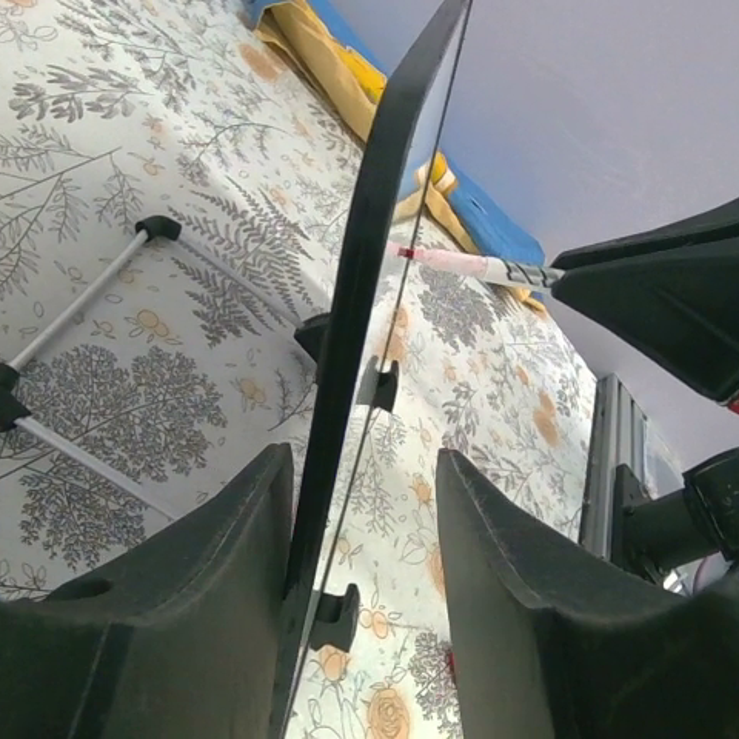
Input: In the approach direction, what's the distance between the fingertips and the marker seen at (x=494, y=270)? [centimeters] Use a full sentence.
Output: Counting only the direction the gripper points, the marker seen at (x=494, y=270) is ahead of the jaw tips by 11.8cm.
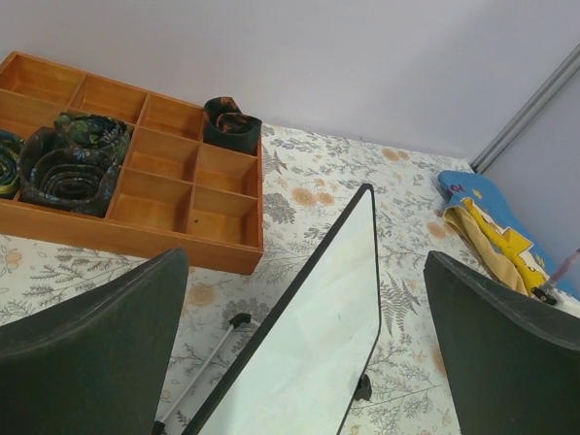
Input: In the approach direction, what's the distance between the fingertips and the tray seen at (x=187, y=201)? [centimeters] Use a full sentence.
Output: Counting only the direction the gripper points, the tray seen at (x=187, y=201) is ahead of the jaw tips by 26.1cm.
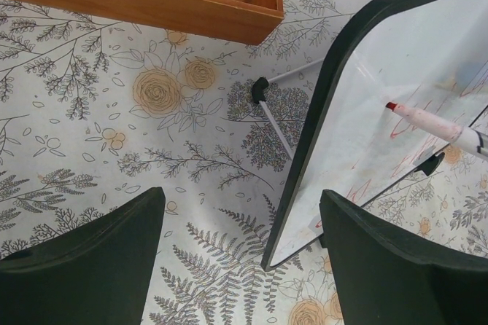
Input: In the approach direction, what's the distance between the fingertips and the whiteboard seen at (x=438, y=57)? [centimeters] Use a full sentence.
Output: Counting only the direction the gripper points, the whiteboard seen at (x=438, y=57) is ahead of the jaw tips by 4.3cm.
